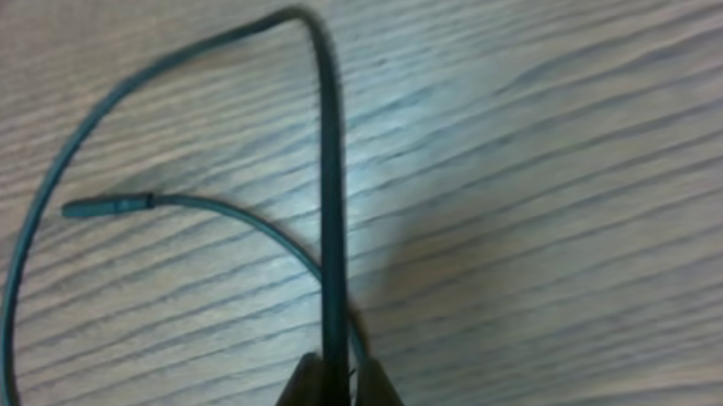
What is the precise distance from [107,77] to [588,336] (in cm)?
20.7

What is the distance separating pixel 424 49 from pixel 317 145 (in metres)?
0.05

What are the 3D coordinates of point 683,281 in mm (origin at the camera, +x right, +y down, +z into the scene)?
(113, 27, 180)

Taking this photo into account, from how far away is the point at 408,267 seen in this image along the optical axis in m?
0.19

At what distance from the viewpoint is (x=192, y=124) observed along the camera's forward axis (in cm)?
19.6

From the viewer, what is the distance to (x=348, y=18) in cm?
19.0

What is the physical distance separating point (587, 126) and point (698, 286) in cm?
6.8

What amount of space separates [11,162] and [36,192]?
0.055 feet

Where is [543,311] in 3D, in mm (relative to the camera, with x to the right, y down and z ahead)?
(65, 39, 184)

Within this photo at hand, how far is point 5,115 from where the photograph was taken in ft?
0.67

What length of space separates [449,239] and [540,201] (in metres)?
0.04

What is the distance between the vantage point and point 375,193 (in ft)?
0.62

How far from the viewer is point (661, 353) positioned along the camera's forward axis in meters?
0.18

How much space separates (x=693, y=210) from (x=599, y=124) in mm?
44

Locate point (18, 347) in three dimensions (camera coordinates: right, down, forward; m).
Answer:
(-0.139, 0.058, 0.203)

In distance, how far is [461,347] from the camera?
0.613 ft

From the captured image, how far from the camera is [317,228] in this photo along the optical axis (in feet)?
0.63

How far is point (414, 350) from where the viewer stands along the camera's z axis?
188 mm
